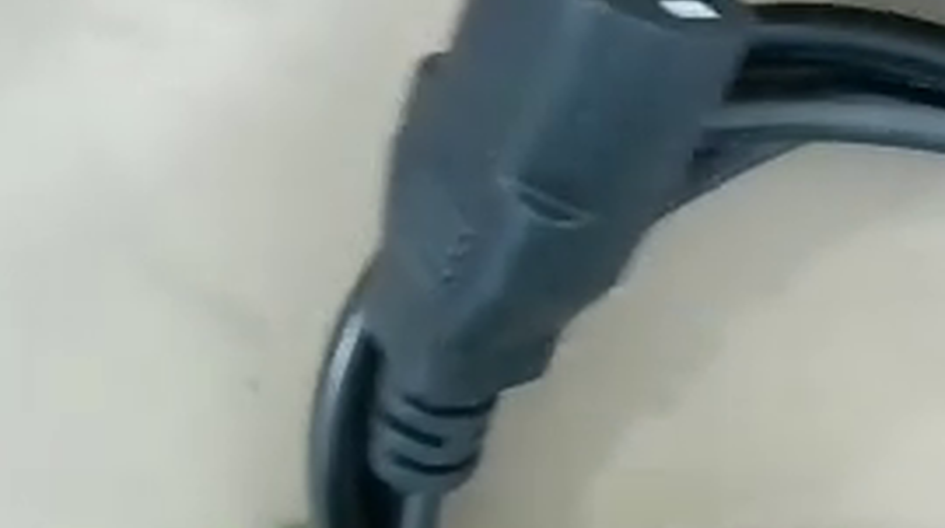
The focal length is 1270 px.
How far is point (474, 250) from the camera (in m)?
0.097
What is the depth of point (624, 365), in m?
0.144
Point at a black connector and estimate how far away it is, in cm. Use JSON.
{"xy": [551, 131], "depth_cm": 9.0}
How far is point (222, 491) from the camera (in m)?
0.144
